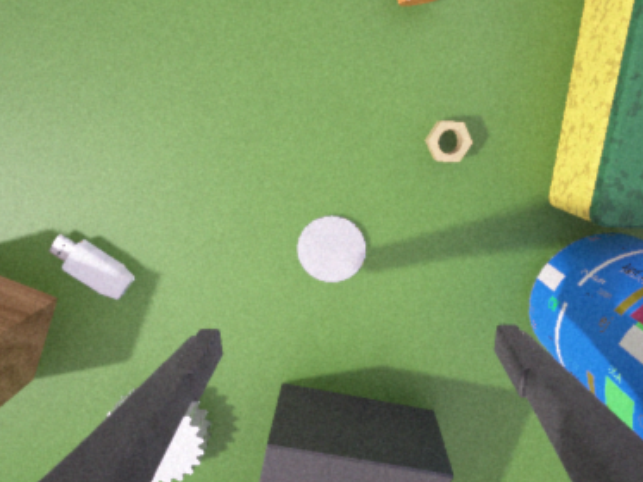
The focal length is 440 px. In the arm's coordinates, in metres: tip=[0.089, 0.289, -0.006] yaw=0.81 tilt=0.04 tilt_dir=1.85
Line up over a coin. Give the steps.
Coin: pixel (331, 248)
Going straight down, the gripper lands at: (355, 285)
Offset right in the picture ≈ -0.009 m
Offset up in the picture ≈ 0.015 m
Picture right, in the arm's axes = (cos(yaw), sin(yaw)) = (cos(0.81), sin(0.81)) = (0.689, 0.724)
Picture up, in the arm's axes = (-sin(yaw), cos(yaw)) = (-0.724, 0.689)
Move = offset right × picture right + offset up × picture up = -0.009 × (0.689, 0.724) + 0.015 × (-0.724, 0.689) = (-0.017, 0.004) m
Target = tip + move = (0.089, 0.289) + (-0.017, 0.004) = (0.072, 0.293) m
Length of the move = √((-0.017)² + 0.004²) = 0.017 m
Lined up already (within 0.02 m)? 0.017 < 0.02, so yes
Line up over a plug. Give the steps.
Plug: pixel (92, 267)
Going straight down, the gripper lands at: (355, 285)
Offset right in the picture ≈ -0.095 m
Offset up in the picture ≈ 0.011 m
Picture right, in the arm's axes = (cos(yaw), sin(yaw)) = (cos(0.81), sin(0.81)) = (0.689, 0.724)
Picture up, in the arm's axes = (-sin(yaw), cos(yaw)) = (-0.724, 0.689)
Move = offset right × picture right + offset up × picture up = -0.095 × (0.689, 0.724) + 0.011 × (-0.724, 0.689) = (-0.073, -0.061) m
Target = tip + move = (0.089, 0.289) + (-0.073, -0.061) = (0.016, 0.228) m
Length of the move = √((-0.073)² + (-0.061)²) = 0.095 m
Lined up already (within 0.02 m)? 0.095 ≥ 0.02, so no
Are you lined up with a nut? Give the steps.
Nut: pixel (461, 143)
Going straight down, the gripper lands at: (355, 285)
Offset right in the picture ≈ 0.036 m
Offset up in the picture ≈ 0.052 m
Picture right, in the arm's axes = (cos(yaw), sin(yaw)) = (cos(0.81), sin(0.81)) = (0.689, 0.724)
Picture up, in the arm's axes = (-sin(yaw), cos(yaw)) = (-0.724, 0.689)
Move = offset right × picture right + offset up × picture up = 0.036 × (0.689, 0.724) + 0.052 × (-0.724, 0.689) = (-0.013, 0.062) m
Target = tip + move = (0.089, 0.289) + (-0.013, 0.062) = (0.076, 0.351) m
Length of the move = √((-0.013)² + 0.062²) = 0.063 m
Lined up (within 0.02 m)? 0.063 ≥ 0.02, so no
